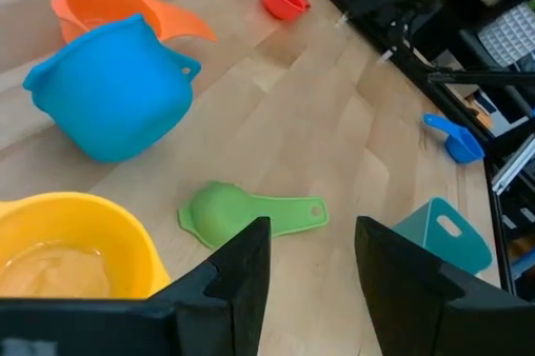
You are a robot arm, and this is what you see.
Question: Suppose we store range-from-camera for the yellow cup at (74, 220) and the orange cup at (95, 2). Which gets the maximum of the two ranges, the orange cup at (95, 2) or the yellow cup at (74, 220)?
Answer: the orange cup

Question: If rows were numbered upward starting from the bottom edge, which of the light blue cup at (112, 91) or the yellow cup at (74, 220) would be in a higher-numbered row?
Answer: the light blue cup

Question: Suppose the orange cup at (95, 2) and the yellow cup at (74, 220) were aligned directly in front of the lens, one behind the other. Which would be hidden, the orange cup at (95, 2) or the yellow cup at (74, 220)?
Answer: the orange cup

